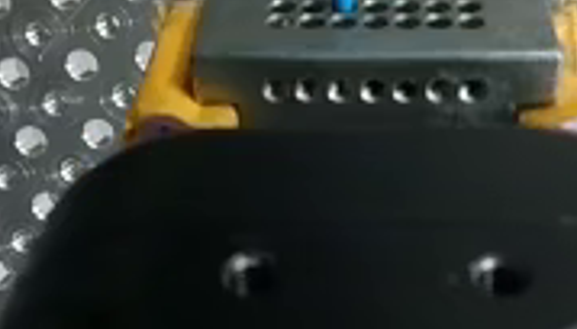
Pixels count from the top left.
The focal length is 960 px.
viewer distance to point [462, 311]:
7.4 cm
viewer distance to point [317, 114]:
12.7 cm
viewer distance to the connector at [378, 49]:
12.2 cm
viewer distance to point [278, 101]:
12.7 cm
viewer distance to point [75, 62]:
27.1 cm
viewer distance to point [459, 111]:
12.5 cm
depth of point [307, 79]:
12.5 cm
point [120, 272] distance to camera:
8.0 cm
